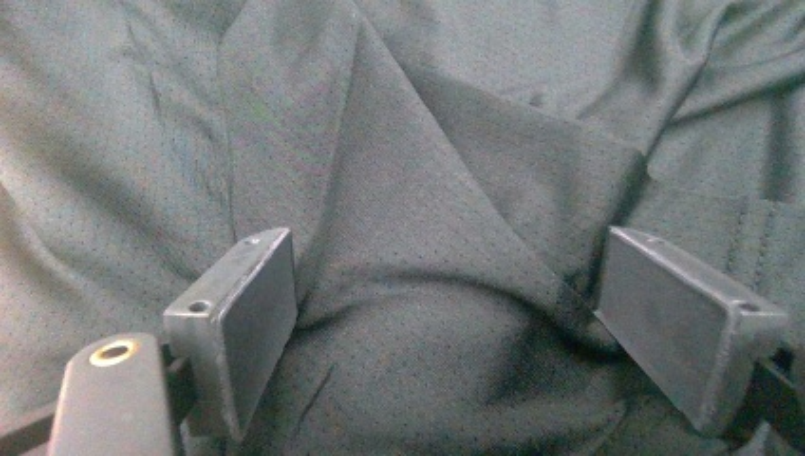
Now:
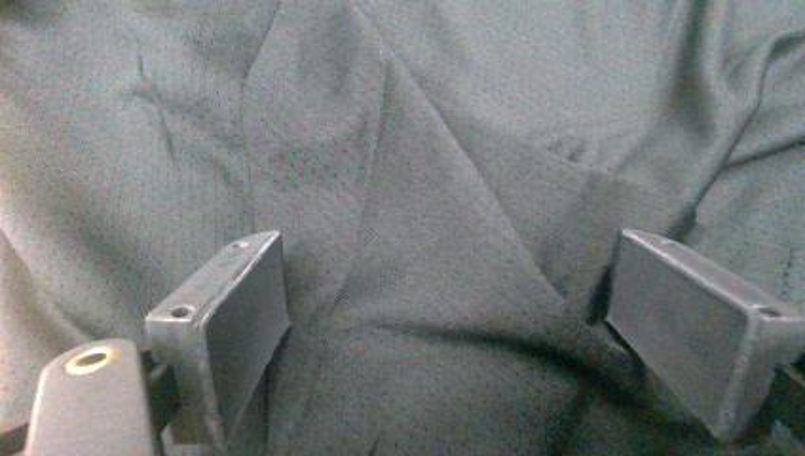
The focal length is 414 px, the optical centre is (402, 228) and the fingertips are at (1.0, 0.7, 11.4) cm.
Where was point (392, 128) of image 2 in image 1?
[360, 84]
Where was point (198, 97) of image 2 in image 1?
[179, 56]
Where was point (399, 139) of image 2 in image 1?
[366, 94]
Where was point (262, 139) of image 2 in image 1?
[240, 96]
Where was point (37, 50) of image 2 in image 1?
[31, 16]
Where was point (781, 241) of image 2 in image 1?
[728, 191]
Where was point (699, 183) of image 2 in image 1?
[650, 137]
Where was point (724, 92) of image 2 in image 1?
[676, 52]
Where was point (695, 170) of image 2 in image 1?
[646, 126]
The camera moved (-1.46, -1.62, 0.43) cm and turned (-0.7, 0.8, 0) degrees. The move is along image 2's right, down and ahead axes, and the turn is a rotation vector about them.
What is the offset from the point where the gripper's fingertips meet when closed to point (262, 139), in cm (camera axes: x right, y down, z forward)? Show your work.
Match in image 1: (240, 96)
Lens distortion: small
Without the rotation = (240, 96) rotated by (0.7, -0.8, 0) degrees = (233, 90)
Parallax in y = 90 - 139 = -49 px
Pixels from centre = 90 - 228 = -138 px
Depth = (focal length · move down - pixels from centre · move ahead) / parallax = (414 · (-1.62) - (-138) · 0.43) / (-49) = (-670.68 - (-59.34)) / (-49) = -611.34 / (-49) = 12.5 cm
Right of the camera = (x - centre x) · depth / focal length = (262 - 402) · 12.5 / 414 = -4.2 cm
Down from the camera = (y - centre y) · depth / focal length = (139 - 228) · 12.5 / 414 = -2.7 cm
From the fingertips = (right, down, depth) - fingertips = (-4.2, -2.7, 12.5) - (1.0, 0.7, 11.4) = (-5.2, -3.4, 1.1) cm
Is that point where the fingertips would close? no
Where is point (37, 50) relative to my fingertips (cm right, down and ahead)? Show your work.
Match in image 1: (31, 16)
Lens distortion: small
Without the rotation = (31, 16) rotated by (0.7, -0.8, 0) degrees = (18, 7)
Parallax in y = 7 - 50 = -43 px
Pixels from centre = 7 - 228 = -221 px
Depth = (focal length · move down - pixels from centre · move ahead) / parallax = (414 · (-1.62) - (-221) · 0.43) / (-43) = (-670.68 - (-95.03)) / (-43) = -575.65 / (-43) = 13.4 cm
Right of the camera ≈ -12.0 cm
Down from the camera ≈ -5.8 cm
From the fingertips = (right, down, depth) - fingertips = (-12.0, -5.8, 13.4) - (1.0, 0.7, 11.4) = (-13.0, -6.5, 2.0) cm
Is that point where the fingertips would close? no
